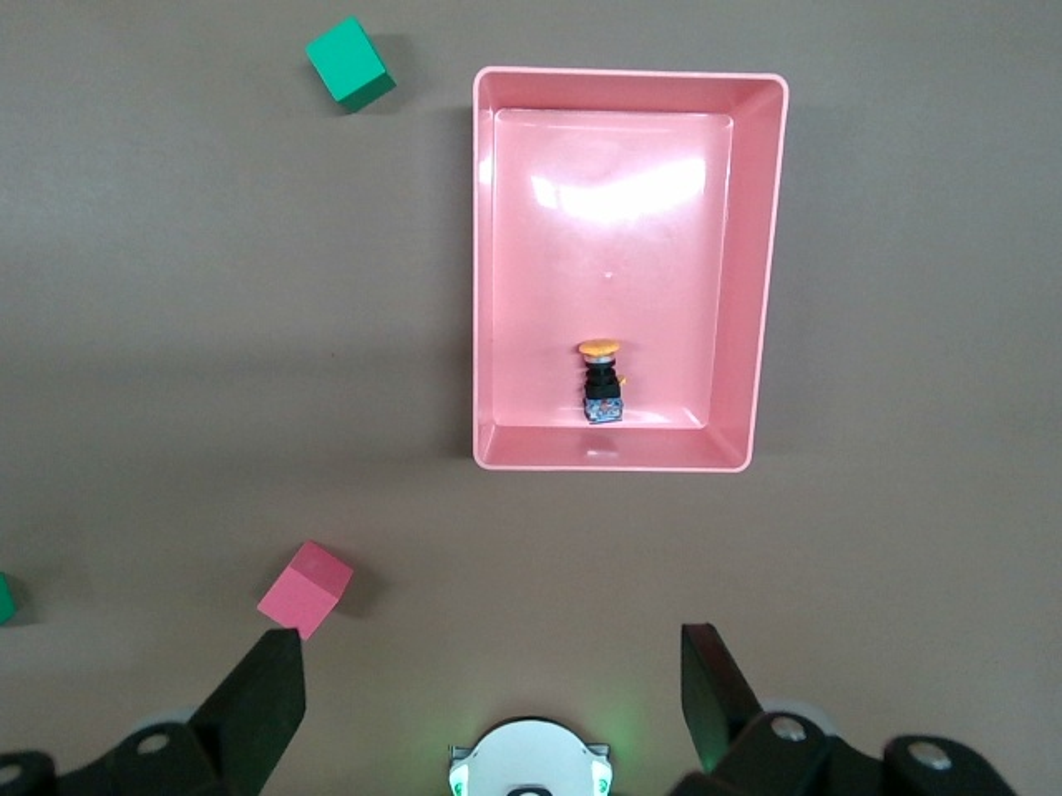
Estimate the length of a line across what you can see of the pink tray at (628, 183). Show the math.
Actual size ≈ 32.7 cm
Edge pixels: (626, 468), (630, 72)
Size in the image = √((630 − 626)² + (468 − 72)²) = 396 px
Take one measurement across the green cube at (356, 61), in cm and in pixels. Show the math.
Actual size ≈ 4.9 cm
Edge pixels: (324, 81), (375, 50)
Size in the image = √((375 − 324)² + (81 − 50)²) = 60 px
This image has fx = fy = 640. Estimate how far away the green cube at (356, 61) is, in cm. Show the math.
Distance from the camera = focal length × actual size ÷ size in the image = 640 × 4.9 ÷ 60 = 52.3 cm
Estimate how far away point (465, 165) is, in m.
0.592
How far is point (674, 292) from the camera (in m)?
0.621
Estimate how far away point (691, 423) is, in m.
0.652
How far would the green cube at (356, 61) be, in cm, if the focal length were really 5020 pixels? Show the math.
Distance from the camera = focal length × actual size ÷ size in the image = 5020 × 4.9 ÷ 60 = 410.0 cm
